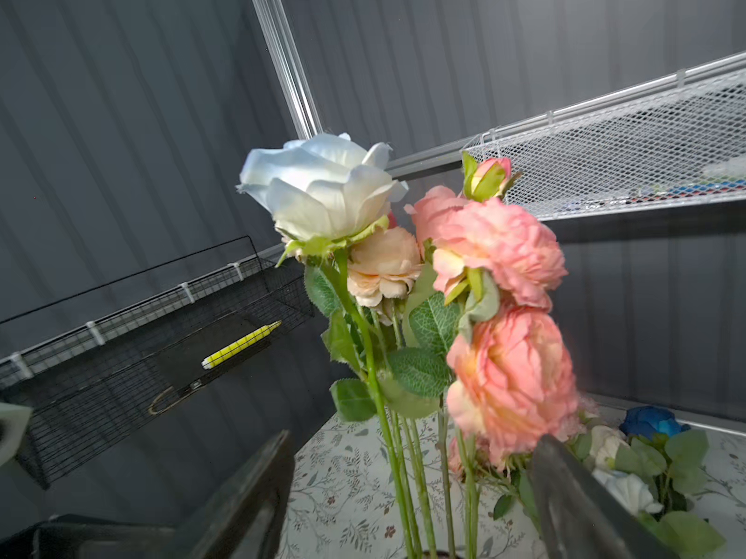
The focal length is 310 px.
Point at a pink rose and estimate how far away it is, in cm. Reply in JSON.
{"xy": [383, 259], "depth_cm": 17.9}
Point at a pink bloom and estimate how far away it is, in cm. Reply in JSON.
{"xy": [489, 235], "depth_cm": 16.5}
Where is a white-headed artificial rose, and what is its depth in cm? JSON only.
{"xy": [324, 189], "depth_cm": 14.6}
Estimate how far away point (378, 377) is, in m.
0.202
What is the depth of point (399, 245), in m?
0.183
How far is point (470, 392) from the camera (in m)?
0.161
